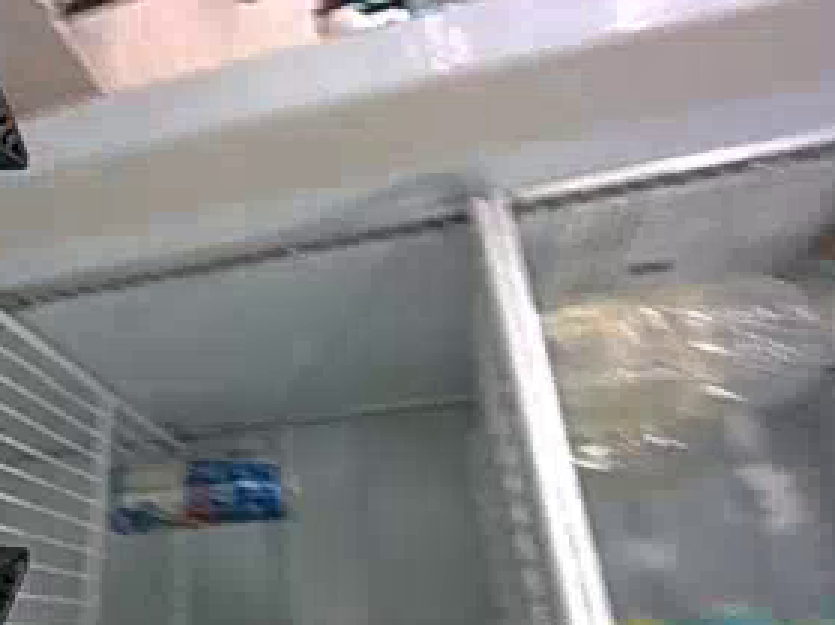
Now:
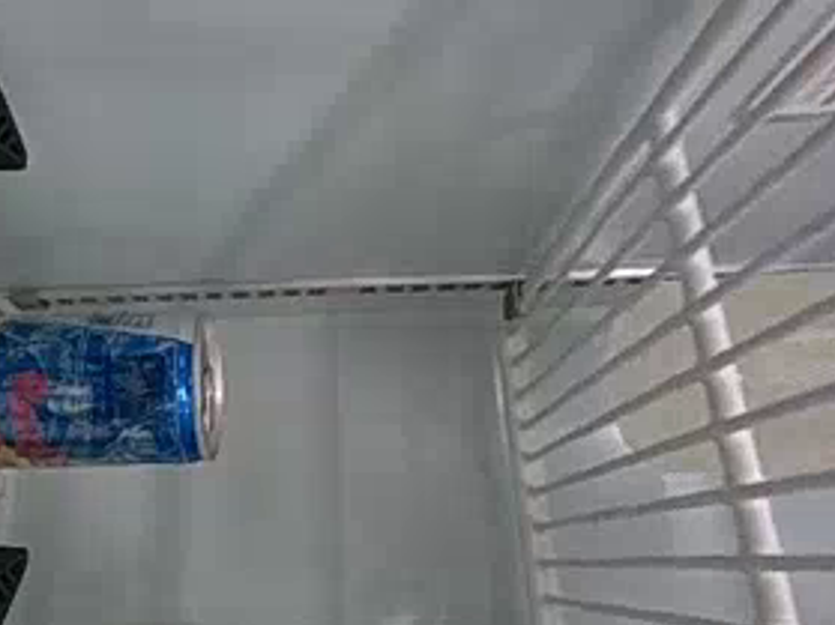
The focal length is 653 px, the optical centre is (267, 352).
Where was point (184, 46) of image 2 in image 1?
[254, 332]
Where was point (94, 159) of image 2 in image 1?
[217, 371]
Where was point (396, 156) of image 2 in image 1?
[366, 351]
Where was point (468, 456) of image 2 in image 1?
[458, 504]
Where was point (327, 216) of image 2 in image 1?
[342, 377]
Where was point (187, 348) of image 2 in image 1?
[276, 467]
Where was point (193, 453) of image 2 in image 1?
[279, 511]
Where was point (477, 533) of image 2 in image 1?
[468, 553]
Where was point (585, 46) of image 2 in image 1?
[431, 308]
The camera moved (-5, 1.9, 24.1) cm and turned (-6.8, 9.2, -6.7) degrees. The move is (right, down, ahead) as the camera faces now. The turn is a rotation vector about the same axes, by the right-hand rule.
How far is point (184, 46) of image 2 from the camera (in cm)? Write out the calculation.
In image 1: (254, 332)
Lens distortion: small
With the camera's turn undone = (254, 332) rotated by (6.8, -9.2, 6.7) degrees = (154, 245)
Disparity in y = 245 - 46 = 199 px
Pixels from centre = 245 - 352 = -107 px
Depth = (focal length · move down - pixels from centre · move ahead) / disparity = (653 · 1.9 - (-107) · 24.1) / 199 = (1240.7 - (-2578.7)) / 199 = 3819.4 / 199 = 19.2 cm
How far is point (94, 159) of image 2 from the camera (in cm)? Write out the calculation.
In image 1: (217, 371)
Lens distortion: small
With the camera's turn undone = (217, 371) rotated by (6.8, -9.2, 6.7) degrees = (112, 280)
Disparity in y = 280 - 159 = 121 px
Pixels from centre = 280 - 352 = -72 px
Depth = (focal length · move down - pixels from centre · move ahead) / disparity = (653 · 1.9 - (-72) · 24.1) / 121 = (1240.7 - (-1735.2)) / 121 = 2975.9 / 121 = 24.6 cm
